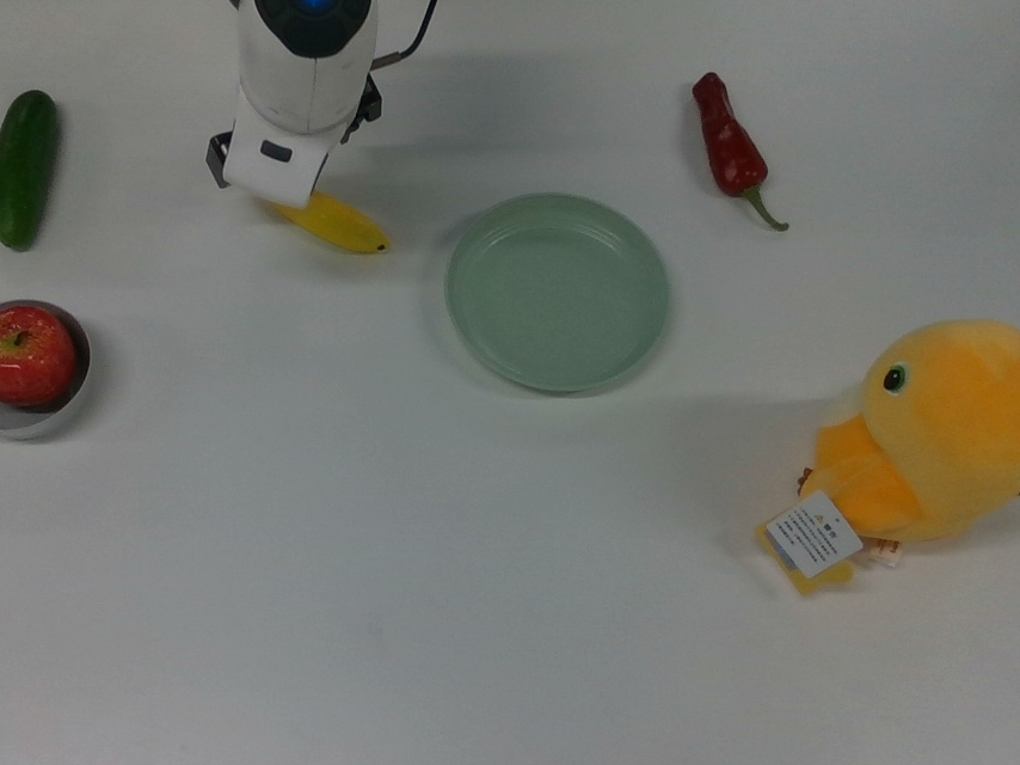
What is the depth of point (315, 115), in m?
0.715
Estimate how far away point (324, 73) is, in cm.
63.6
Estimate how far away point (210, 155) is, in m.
0.877
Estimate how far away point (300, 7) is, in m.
0.610
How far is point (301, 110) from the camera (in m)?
0.692
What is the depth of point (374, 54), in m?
0.650
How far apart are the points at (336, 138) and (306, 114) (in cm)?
4.3
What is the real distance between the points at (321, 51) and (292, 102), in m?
0.067
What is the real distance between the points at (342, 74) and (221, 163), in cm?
24.2
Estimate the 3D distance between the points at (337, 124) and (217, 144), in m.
0.145
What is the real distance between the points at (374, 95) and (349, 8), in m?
0.249
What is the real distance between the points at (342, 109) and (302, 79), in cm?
8.2
